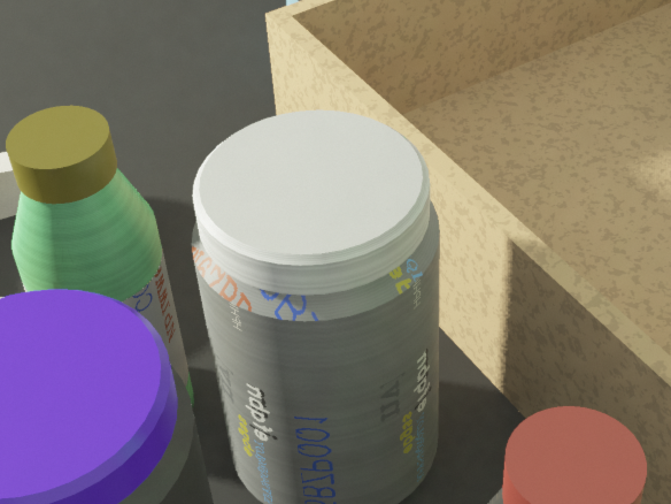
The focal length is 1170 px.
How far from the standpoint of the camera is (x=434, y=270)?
33.4 cm

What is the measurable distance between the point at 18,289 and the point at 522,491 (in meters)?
0.287

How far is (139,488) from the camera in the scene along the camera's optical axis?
0.881 ft

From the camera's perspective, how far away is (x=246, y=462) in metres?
0.377

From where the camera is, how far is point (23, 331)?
0.935ft

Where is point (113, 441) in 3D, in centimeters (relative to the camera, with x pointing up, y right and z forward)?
(-4.2, -4.9, 25.9)

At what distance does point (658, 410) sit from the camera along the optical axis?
0.334m

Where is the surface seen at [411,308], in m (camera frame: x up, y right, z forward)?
(-0.016, 0.021, 0.327)

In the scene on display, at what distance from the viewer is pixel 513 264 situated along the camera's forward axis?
0.376 meters

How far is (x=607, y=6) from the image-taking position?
57.2 cm

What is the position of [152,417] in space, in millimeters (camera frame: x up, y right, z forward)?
(-37, -41, 264)

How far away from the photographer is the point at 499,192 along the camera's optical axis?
497 mm

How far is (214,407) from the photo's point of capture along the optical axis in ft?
1.392
